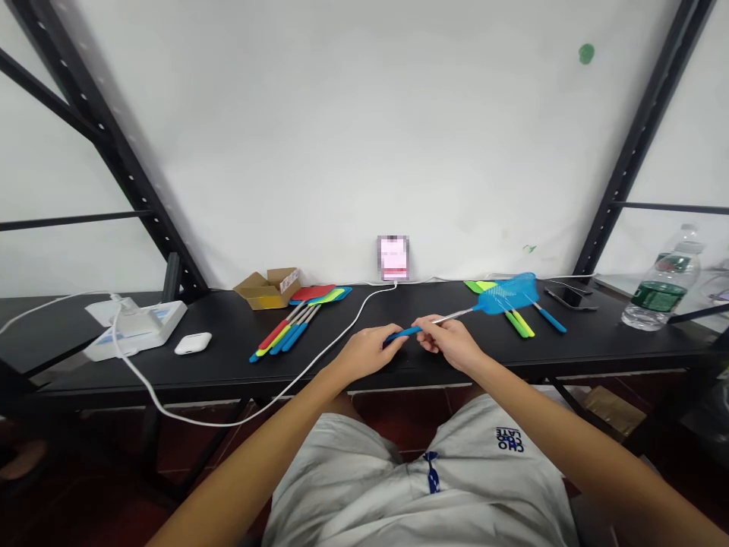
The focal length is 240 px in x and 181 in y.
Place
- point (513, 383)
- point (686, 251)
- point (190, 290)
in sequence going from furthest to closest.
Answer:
point (190, 290) > point (686, 251) > point (513, 383)

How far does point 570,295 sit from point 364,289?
2.365 feet

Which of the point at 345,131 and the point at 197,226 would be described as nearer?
the point at 345,131

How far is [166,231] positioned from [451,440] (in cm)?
88.5

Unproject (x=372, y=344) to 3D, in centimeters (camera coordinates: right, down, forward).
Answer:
(1.5, 14.3, 37.4)

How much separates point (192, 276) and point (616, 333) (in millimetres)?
1081

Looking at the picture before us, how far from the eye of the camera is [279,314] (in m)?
0.648

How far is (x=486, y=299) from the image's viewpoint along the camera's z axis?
14.61 inches

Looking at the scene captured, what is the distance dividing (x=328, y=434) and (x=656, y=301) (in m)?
0.667

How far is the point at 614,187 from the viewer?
1.701 ft

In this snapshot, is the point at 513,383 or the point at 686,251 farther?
the point at 686,251

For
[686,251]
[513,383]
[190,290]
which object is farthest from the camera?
[190,290]

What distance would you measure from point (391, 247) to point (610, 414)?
1.133m

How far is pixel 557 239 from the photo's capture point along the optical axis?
24.45 inches

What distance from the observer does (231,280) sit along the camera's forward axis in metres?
0.829

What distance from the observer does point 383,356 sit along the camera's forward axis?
1.218 ft

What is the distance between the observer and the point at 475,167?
1.878 ft

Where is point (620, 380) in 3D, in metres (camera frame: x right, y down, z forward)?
(1.221, 0.680, 0.938)

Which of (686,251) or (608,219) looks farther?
(608,219)

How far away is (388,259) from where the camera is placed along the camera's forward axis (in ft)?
2.285

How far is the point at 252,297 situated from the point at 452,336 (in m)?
0.486

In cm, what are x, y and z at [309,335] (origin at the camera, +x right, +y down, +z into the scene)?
(-10.7, 16.9, 52.9)

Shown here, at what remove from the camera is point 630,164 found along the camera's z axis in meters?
0.476
